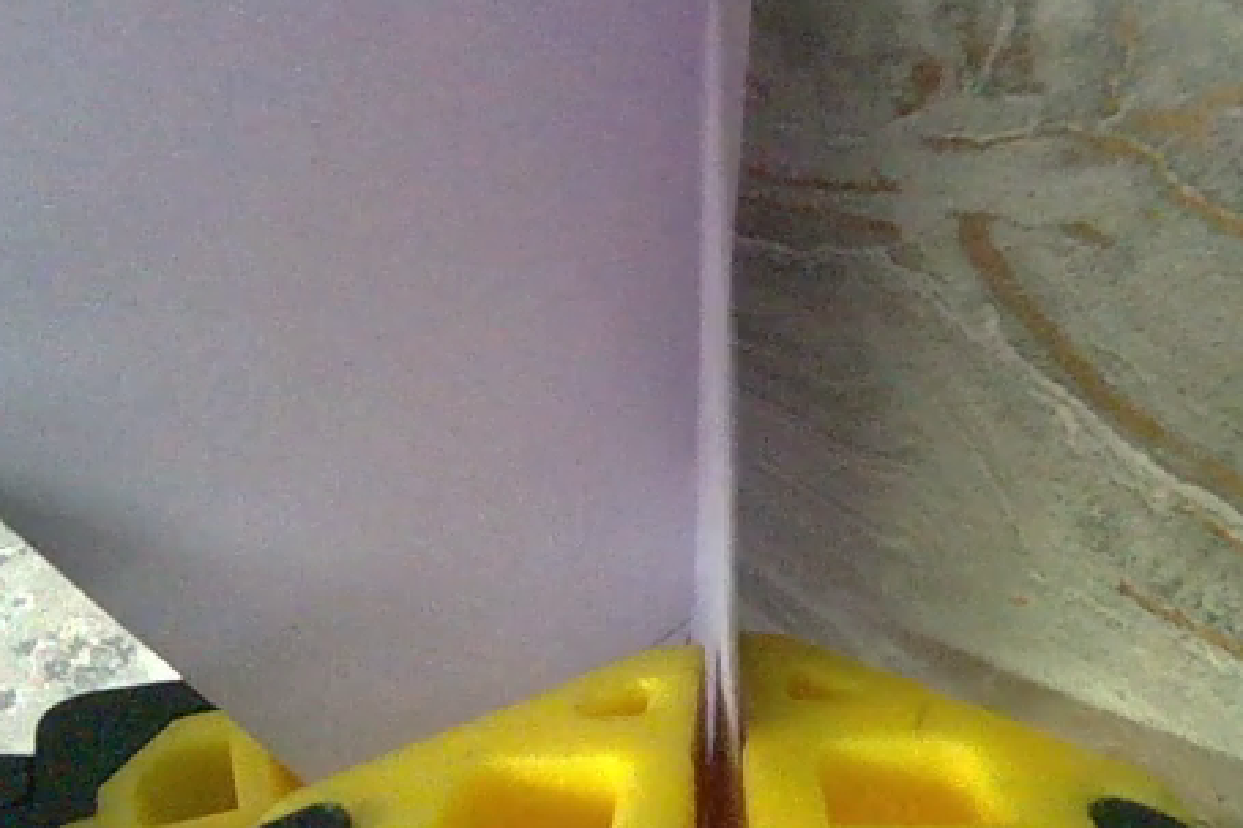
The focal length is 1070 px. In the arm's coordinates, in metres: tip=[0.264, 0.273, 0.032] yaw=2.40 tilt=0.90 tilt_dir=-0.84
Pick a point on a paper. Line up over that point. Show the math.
Paper: pixel (288, 94)
Going straight down, the gripper lands at: (859, 607)
Gap right in the image ~ -0.035 m
Gap up in the image ~ 0.050 m
Image right, in the arm's axes = (cos(yaw), sin(yaw)) = (cos(2.40), sin(2.40)) = (-0.737, 0.675)
Image up, in the arm's axes = (-sin(yaw), cos(yaw)) = (-0.675, -0.737)
Move = gap right * image right + gap up * image up = -0.035 * (-0.737, 0.675) + 0.050 * (-0.675, -0.737) = (-0.008, -0.060) m
Target = tip + move = (0.264, 0.273) + (-0.008, -0.060) = (0.256, 0.213) m
Length of the move = sqrt((-0.008)**2 + (-0.060)**2) = 0.061 m
Lined up to begin with (within 0.02 m)? 0.061 >= 0.02, so no
